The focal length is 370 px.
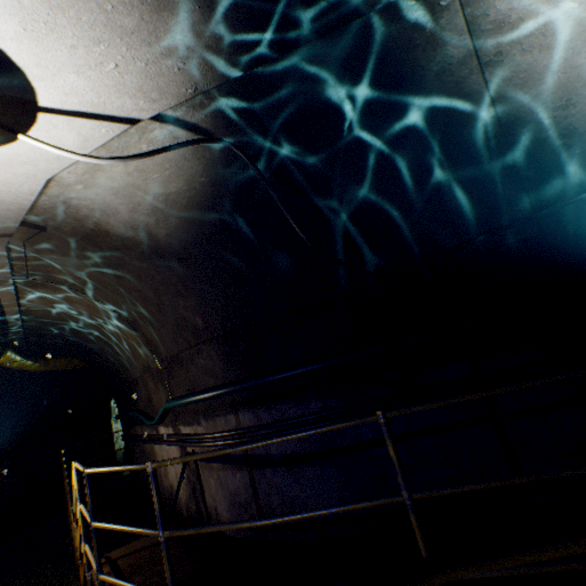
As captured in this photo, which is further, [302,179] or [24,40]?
[302,179]

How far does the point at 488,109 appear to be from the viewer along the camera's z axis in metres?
3.18

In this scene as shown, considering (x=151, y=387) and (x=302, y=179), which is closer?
(x=302, y=179)

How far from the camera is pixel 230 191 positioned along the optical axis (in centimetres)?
347

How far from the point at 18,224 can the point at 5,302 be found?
2.60 metres

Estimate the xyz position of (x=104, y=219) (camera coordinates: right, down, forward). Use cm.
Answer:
(-201, -78, 372)

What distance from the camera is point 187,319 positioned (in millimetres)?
4451

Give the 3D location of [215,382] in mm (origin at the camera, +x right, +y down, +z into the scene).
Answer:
(-958, 1078, 4427)

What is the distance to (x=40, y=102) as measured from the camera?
7.46ft

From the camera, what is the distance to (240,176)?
11.1 ft

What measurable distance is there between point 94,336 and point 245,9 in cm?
667

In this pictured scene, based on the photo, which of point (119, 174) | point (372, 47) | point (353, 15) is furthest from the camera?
point (119, 174)

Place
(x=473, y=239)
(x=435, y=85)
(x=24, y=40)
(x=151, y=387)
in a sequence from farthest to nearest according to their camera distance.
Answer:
(x=151, y=387) > (x=473, y=239) > (x=435, y=85) > (x=24, y=40)

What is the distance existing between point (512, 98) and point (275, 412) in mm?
3635

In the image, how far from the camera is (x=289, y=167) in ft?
11.1

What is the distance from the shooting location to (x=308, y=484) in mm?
3834

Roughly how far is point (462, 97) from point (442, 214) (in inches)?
39.5

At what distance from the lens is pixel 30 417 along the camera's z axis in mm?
11575

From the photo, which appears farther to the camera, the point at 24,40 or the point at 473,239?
the point at 473,239

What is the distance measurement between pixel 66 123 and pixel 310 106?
1887 mm

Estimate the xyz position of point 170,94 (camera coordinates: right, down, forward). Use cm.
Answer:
(-89, -144, 254)

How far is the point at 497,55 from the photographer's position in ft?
9.51

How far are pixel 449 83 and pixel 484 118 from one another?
462 millimetres
